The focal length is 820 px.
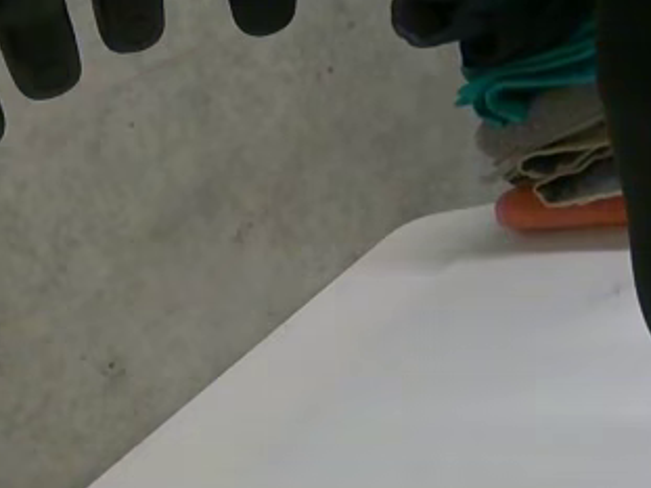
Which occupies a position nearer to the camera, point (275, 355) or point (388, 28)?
point (275, 355)

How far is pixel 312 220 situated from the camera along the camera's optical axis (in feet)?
3.113

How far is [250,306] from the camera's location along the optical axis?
874 millimetres

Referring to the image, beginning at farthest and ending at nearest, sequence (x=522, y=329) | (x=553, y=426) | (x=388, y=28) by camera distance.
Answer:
(x=388, y=28) → (x=522, y=329) → (x=553, y=426)

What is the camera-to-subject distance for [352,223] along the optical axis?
3.259ft

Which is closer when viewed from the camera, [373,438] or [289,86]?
[373,438]

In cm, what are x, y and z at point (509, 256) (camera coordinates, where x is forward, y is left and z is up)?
(76.7, -16.8, -1.2)

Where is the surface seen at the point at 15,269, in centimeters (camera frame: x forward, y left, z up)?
(70.4, 27.2, -2.2)

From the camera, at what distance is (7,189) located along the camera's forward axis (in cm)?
70.9

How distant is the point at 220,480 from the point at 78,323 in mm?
222

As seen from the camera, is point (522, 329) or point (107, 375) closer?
point (522, 329)

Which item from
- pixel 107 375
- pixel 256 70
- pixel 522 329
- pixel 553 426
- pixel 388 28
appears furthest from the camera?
pixel 388 28

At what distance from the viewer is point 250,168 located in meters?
0.895

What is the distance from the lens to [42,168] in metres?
0.734

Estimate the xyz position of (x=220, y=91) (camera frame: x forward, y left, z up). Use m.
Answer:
(0.880, 0.112, 0.162)

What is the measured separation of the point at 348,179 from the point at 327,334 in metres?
0.256

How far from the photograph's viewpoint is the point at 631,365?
20.30 inches

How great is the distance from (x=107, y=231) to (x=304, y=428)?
282 mm

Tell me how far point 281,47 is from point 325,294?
0.285 meters

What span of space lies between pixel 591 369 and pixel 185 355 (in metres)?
0.419

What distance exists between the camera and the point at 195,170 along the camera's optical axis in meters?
0.847

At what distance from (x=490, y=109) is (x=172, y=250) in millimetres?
338

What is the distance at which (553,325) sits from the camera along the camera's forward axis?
605 mm
